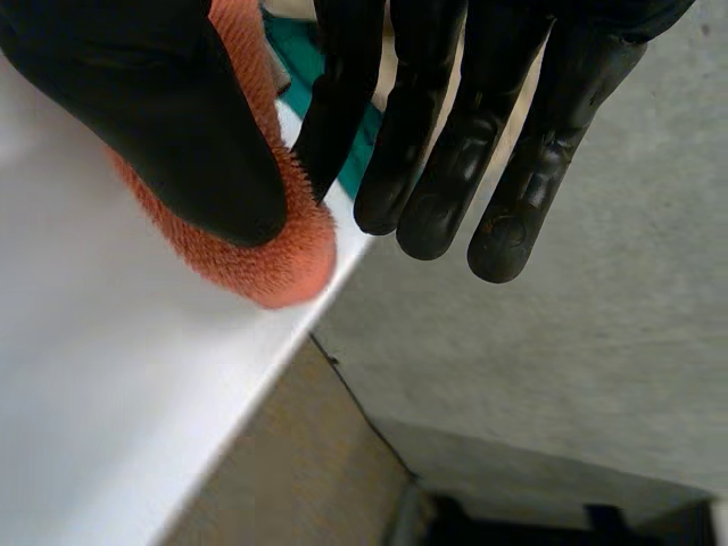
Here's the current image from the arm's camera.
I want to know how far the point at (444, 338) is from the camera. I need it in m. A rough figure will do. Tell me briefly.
Depth: 0.99 m.
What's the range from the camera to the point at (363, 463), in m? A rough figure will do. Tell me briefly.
The depth is 1.34 m.
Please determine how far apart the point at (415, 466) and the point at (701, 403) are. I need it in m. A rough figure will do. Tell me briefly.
Straight line: 0.80 m.
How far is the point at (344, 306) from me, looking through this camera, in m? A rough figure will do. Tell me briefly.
Somewhere near 1.07 m.
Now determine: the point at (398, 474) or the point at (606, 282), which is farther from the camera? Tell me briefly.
That would be the point at (398, 474).
